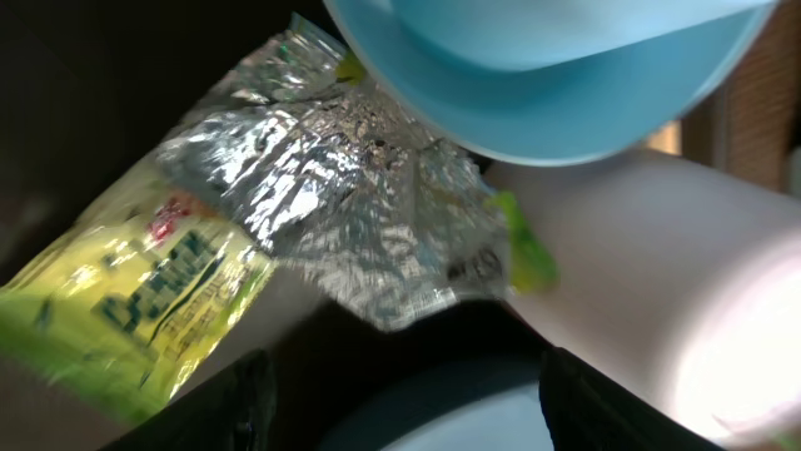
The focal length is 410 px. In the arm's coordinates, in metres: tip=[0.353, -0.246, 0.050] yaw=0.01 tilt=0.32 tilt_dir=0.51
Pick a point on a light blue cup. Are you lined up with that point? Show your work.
Light blue cup: pixel (560, 114)
Going straight down, the gripper lands at: (358, 274)
Offset right in the picture ~ 0.049 m
Offset up in the picture ~ 0.058 m
Picture right, in the arm's axes = (cos(yaw), sin(yaw)) = (cos(0.01), sin(0.01)) = (1.000, 0.010)
Picture up, in the arm's axes = (-sin(yaw), cos(yaw)) = (-0.010, 1.000)
Move = offset right * picture right + offset up * picture up = 0.049 * (1.000, 0.010) + 0.058 * (-0.010, 1.000) = (0.048, 0.058) m
Target = tip + move = (0.353, -0.246) + (0.048, 0.058) = (0.401, -0.188) m
Distance to move = sqrt(0.048**2 + 0.058**2) = 0.075 m
Lined up (within 0.02 m)? 0.075 >= 0.02, so no
